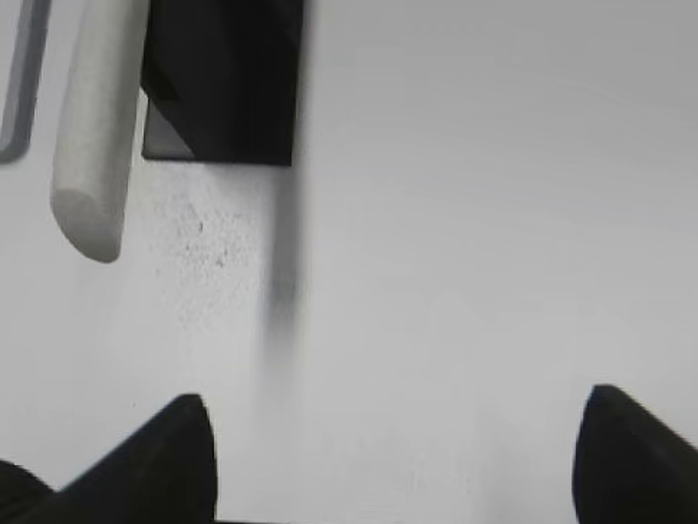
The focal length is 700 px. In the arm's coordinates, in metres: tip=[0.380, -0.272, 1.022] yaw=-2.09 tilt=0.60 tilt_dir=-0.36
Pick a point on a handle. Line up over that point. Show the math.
Handle: pixel (104, 83)
Spot straight below the gripper: (443, 428)
Gap right in the picture: about -0.102 m
Gap up in the picture: about 0.111 m
Picture right, in the arm's axes = (cos(yaw), sin(yaw)) = (cos(-2.09), sin(-2.09)) = (-0.496, -0.868)
Picture up, in the arm's axes = (-sin(yaw), cos(yaw)) = (0.868, -0.496)
Move = gap right * picture right + gap up * picture up = -0.102 * (-0.496, -0.868) + 0.111 * (0.868, -0.496) = (0.147, 0.033) m
Target = tip + move = (0.380, -0.272) + (0.147, 0.033) = (0.527, -0.239) m
Length of the move = sqrt(0.147^2 + 0.033^2) = 0.151 m
Lined up before the move (within 0.02 m)? 0.151 >= 0.02, so no
